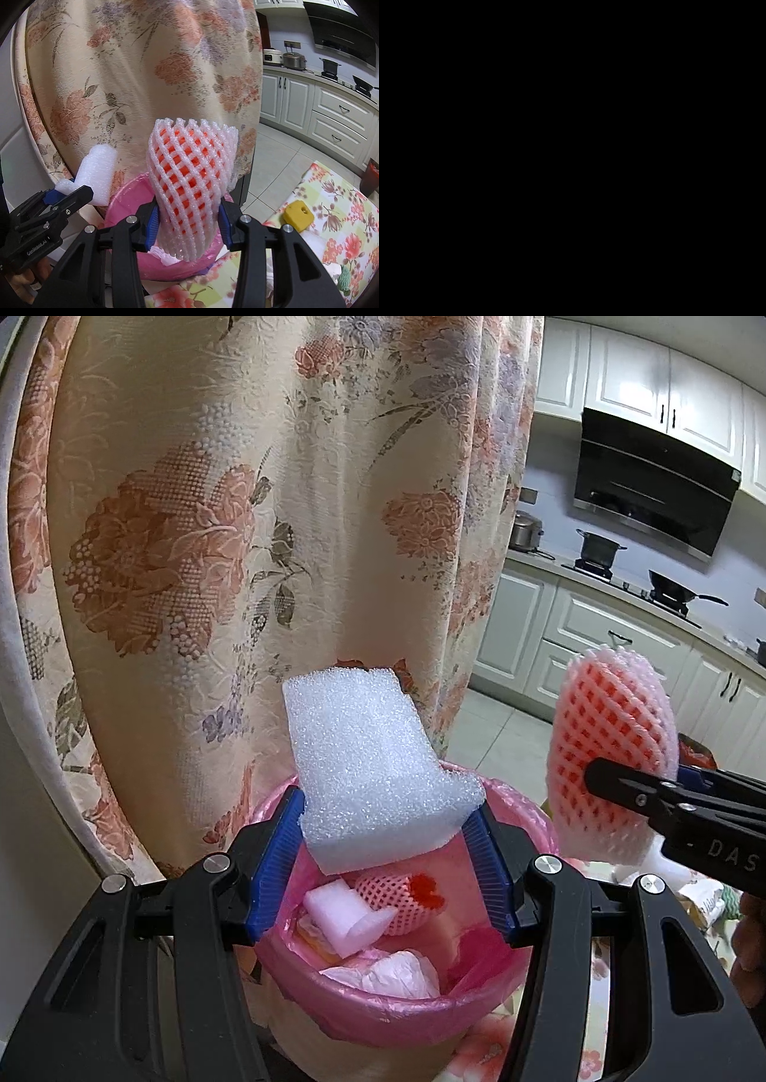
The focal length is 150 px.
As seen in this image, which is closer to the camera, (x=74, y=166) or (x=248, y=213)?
(x=74, y=166)

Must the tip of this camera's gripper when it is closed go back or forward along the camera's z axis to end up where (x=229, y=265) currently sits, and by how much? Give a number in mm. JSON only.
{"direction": "forward", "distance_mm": 72}

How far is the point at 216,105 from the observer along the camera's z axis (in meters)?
0.348

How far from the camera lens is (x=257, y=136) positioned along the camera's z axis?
1.552 metres

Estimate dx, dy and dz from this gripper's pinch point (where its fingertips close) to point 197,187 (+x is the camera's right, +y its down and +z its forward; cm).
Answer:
(0.5, -1.7, -4.1)

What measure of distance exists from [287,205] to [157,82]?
0.395 metres

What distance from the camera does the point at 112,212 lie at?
25.8cm

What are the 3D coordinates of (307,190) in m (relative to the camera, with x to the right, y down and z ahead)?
(0.308, 0.090, 0.278)

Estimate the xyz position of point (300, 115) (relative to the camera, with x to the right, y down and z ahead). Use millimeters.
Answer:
(1212, -443, 1193)

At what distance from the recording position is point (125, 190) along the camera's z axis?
1.000 feet

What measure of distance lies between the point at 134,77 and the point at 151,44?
0.246ft

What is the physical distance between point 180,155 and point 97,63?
256mm

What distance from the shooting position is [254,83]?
0.412 metres

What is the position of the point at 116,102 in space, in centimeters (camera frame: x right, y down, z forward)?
(-14.1, -10.5, 25.0)

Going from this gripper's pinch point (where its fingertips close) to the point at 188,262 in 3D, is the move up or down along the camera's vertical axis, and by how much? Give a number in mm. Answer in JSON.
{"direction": "down", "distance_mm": 107}

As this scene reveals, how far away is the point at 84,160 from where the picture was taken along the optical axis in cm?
15.9

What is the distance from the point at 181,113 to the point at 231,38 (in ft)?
0.843

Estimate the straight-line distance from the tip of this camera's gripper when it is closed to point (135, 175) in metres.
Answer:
0.251

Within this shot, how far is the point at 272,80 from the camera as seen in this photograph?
129.7 centimetres

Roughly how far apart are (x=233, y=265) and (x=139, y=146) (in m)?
0.317

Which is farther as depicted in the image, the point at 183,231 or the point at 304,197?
the point at 304,197

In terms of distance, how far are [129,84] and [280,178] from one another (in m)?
1.228

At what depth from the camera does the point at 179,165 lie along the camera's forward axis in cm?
9.1

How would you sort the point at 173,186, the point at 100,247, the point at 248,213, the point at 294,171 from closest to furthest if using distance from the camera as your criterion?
the point at 100,247, the point at 173,186, the point at 248,213, the point at 294,171

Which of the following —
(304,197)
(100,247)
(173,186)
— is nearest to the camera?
(100,247)

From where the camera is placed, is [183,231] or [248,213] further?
[248,213]

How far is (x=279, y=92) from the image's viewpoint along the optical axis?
4.265 feet
